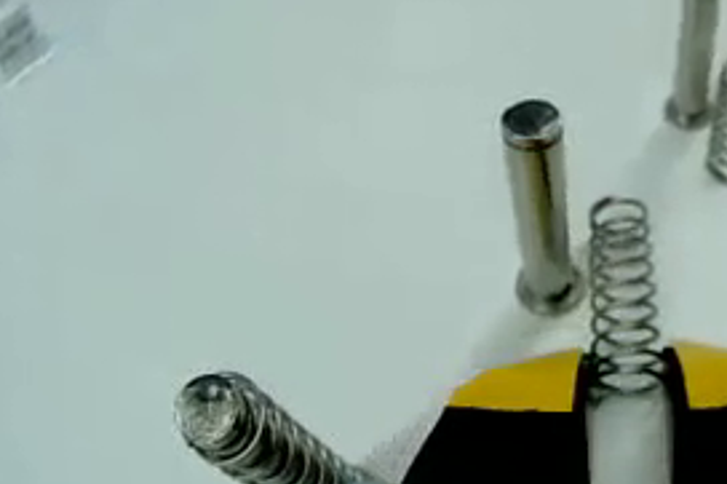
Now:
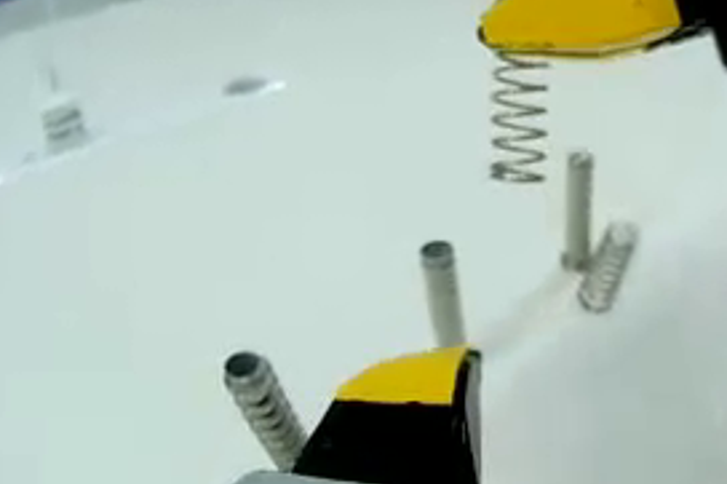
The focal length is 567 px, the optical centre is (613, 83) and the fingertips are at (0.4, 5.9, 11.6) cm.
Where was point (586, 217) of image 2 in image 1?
[707, 51]
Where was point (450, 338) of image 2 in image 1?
[546, 252]
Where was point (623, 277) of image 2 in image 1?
out of view
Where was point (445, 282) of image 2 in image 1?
[538, 170]
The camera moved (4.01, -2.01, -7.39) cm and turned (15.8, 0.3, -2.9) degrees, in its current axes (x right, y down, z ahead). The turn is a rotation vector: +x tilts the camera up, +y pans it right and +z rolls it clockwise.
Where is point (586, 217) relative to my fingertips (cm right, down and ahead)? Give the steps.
Same point in image 1: (707, 51)
Lens distortion: small
Corrected for the turn = (707, 51) rotated by (-15.8, -0.3, 2.9) degrees = (704, 214)
Shift in x = 704 - 586 = 118 px
Pixels from centre = 704 - 613 = 91 px
Depth = (focal length · move right - pixels from centre · move ahead) / shift = (567 · 4.01 - 91 · (-7.39)) / 118 = (2273.67 - (-672.49)) / 118 = 2946.16 / 118 = 25.0 cm
Right of the camera = (x - centre x) · depth / focal length = (586 - 613) · 25.0 / 567 = -1.2 cm
Down from the camera = (y - centre y) · depth / focal length = (217 - 83) · 25.0 / 567 = 5.9 cm
Offset = (right, down, depth) - fingertips = (-1.2, 5.9, 25.0) - (0.4, 5.9, 11.6) = (-1.6, 0.0, 13.4) cm
Would closing now pinch that exact spot? no
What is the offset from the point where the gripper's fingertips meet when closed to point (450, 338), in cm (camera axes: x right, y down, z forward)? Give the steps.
Same point in image 1: (546, 252)
Lens distortion: too large to triangulate
Depth ≈ 18.2 cm
Right of the camera ≈ -5.8 cm
Down from the camera ≈ 9.1 cm
Offset = (right, down, depth) - fingertips = (-5.8, 9.1, 18.2) - (0.4, 5.9, 11.6) = (-6.2, 3.2, 6.6) cm
Would closing now pinch that exact spot? no
